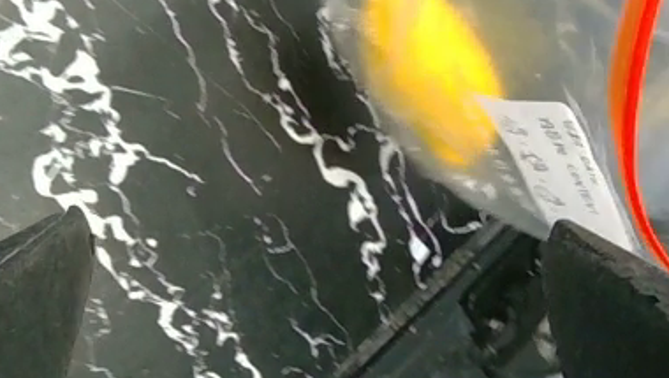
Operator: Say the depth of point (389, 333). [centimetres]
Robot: 51.7 centimetres
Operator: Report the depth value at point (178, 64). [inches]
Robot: 16.2 inches
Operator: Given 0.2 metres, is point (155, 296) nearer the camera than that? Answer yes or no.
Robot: No
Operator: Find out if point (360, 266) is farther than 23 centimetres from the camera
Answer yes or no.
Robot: Yes
